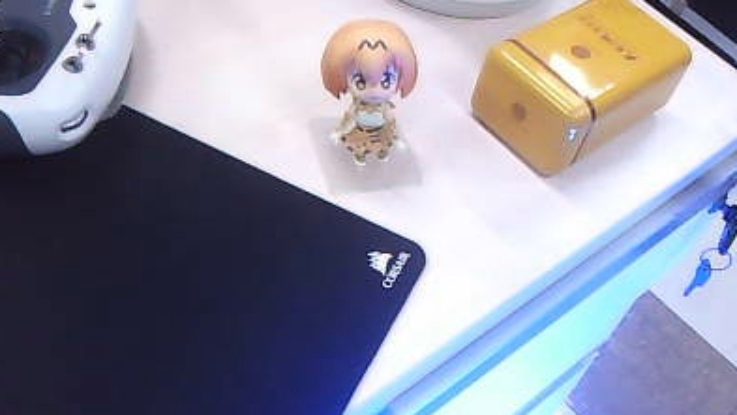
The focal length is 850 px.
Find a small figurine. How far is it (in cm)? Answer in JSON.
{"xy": [370, 64], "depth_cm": 47.4}
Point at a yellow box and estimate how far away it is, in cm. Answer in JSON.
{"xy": [563, 87], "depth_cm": 54.2}
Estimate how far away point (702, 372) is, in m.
1.427
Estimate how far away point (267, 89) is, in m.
0.571
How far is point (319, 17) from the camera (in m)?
0.629
